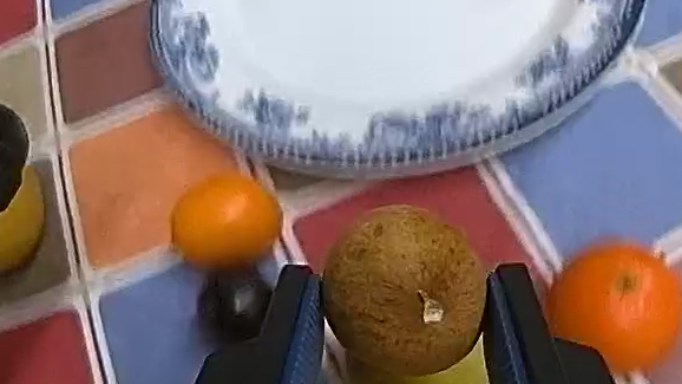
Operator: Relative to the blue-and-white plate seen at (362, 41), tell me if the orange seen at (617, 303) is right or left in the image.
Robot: Right.
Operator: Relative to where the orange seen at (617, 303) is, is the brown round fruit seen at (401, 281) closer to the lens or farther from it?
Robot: Closer.
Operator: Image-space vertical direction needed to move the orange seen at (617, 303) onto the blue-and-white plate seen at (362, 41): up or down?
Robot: Up.
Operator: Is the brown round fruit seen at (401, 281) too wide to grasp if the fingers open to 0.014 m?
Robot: Yes.
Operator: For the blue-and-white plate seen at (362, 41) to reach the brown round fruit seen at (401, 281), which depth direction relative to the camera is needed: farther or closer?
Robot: Closer.
